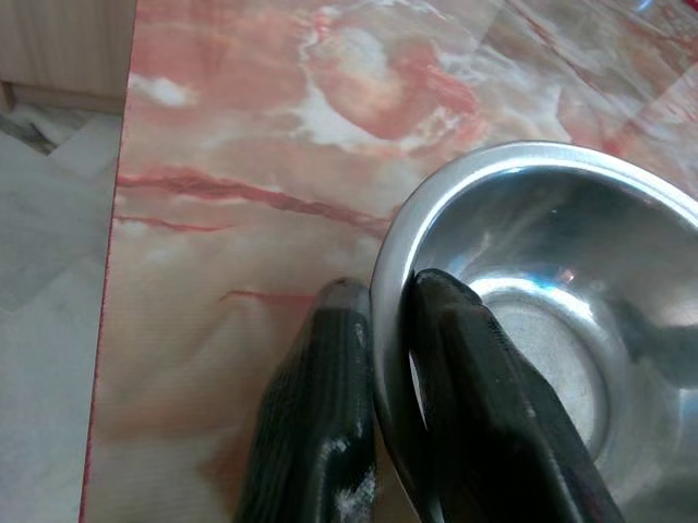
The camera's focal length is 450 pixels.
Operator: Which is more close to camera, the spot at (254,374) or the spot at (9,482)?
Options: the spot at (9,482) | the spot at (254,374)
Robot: the spot at (254,374)
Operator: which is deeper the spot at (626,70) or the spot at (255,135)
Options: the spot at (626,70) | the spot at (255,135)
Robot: the spot at (626,70)
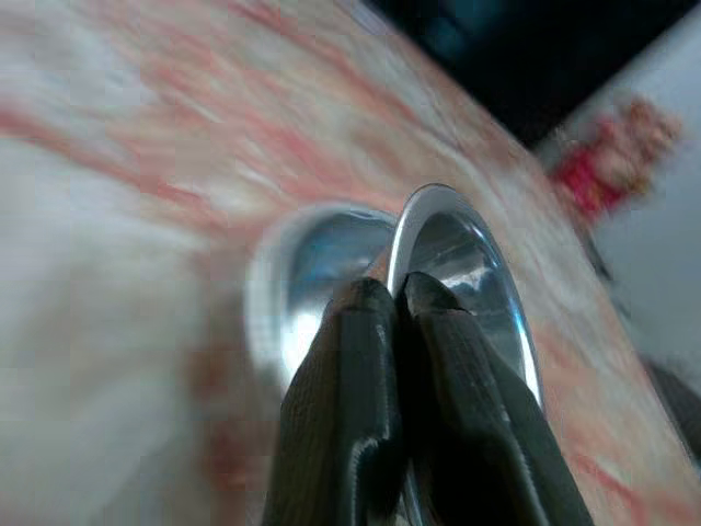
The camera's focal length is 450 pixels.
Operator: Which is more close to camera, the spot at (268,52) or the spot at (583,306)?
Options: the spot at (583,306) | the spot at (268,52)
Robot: the spot at (268,52)
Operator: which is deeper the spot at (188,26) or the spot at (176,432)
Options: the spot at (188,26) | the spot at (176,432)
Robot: the spot at (188,26)
